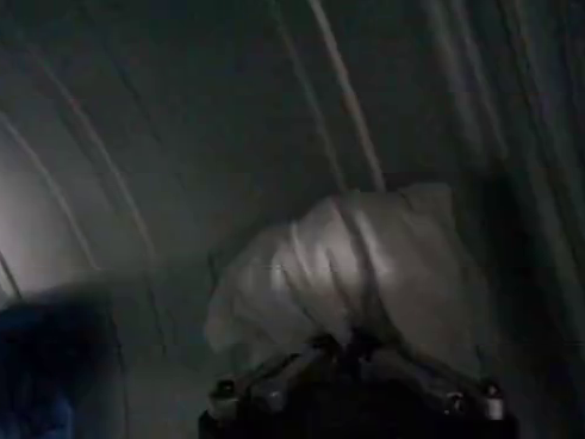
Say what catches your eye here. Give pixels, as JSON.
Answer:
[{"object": "clothes", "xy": [344, 269]}]

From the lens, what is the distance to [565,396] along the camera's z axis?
0.219 m

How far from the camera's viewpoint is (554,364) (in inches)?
8.70

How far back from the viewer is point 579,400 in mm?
216

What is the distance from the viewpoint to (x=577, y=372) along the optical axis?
21.6 centimetres

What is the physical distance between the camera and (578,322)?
21.4cm

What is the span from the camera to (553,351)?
0.724ft

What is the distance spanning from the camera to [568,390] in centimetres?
21.9
